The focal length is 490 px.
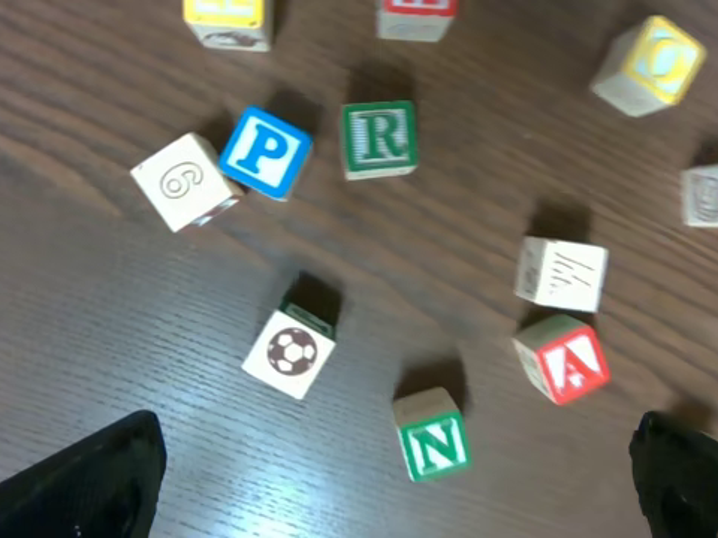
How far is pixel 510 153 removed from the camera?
0.237m

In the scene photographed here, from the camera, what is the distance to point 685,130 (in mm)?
239

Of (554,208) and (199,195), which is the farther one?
(554,208)

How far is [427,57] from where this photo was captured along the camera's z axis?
23.0 cm

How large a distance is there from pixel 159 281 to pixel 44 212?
58mm

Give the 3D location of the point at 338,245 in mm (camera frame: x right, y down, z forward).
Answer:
(-9, -11, 238)

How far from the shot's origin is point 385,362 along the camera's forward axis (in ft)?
0.805

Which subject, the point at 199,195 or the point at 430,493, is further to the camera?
the point at 430,493

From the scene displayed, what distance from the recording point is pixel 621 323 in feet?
0.817

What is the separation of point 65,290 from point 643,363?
294mm

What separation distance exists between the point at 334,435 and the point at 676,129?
0.237 meters

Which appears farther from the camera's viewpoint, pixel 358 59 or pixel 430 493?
pixel 430 493

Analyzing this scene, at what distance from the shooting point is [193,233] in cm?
23.4

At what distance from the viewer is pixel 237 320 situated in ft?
0.785

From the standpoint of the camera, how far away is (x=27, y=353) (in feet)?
0.776

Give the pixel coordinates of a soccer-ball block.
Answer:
(290, 351)

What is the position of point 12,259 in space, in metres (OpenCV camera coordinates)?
(-0.157, -0.004, 0.231)

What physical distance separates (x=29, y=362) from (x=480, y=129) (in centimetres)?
24.1
